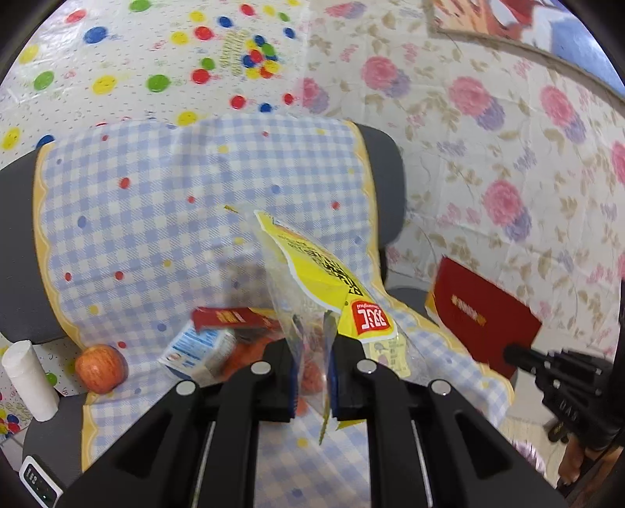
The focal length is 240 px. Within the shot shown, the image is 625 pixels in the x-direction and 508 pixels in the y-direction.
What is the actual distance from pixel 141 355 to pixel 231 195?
285mm

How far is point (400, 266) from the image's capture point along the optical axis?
2.201 feet

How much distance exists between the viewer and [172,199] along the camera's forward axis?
0.261 metres

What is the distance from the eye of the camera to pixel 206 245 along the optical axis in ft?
1.011

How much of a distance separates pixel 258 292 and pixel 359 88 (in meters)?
0.610

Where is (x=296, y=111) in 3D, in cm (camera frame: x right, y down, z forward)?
(-4.8, -48.1, 64.9)

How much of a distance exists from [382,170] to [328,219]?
0.172 meters

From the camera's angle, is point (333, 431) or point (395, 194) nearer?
point (333, 431)

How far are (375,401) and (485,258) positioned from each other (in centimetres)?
61.8

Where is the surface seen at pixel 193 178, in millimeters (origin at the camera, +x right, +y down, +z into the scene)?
(-158, -114, 279)

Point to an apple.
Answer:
[102, 367]

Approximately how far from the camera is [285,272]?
0.121 m

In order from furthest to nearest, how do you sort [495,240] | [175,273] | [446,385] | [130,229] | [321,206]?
[495,240] > [321,206] > [175,273] > [130,229] > [446,385]

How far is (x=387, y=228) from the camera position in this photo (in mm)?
493

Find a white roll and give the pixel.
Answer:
[27,379]

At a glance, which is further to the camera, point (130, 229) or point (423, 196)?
point (423, 196)

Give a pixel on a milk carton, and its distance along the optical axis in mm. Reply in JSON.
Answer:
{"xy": [195, 351], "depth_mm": 265}

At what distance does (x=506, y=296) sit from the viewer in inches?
6.51

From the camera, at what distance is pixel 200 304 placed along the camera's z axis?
321 mm

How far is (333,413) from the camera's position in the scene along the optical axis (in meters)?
0.070
